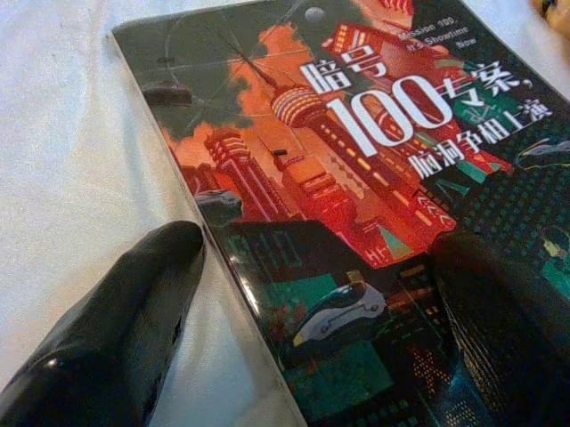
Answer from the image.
Which lies at a shorter distance from the camera: the spot at pixel (550, 345) or the spot at pixel (223, 137)?
Answer:
the spot at pixel (550, 345)
Which lies at a shorter distance from the camera: the spot at pixel (363, 116) or the spot at pixel (280, 274)?
Answer:
the spot at pixel (280, 274)
Which lies at a shorter distance from the camera: the spot at pixel (69, 182) or the spot at pixel (484, 396)?
Answer:
the spot at pixel (484, 396)
depth from camera for the spot at pixel (351, 142)
Answer:
around 5 inches
Straight-line distance, the spot at pixel (484, 396) to the spot at pixel (363, 116)?
Answer:
around 4 inches
Distance, the spot at pixel (280, 274) to the spot at pixel (69, 182)?
Answer:
around 3 inches
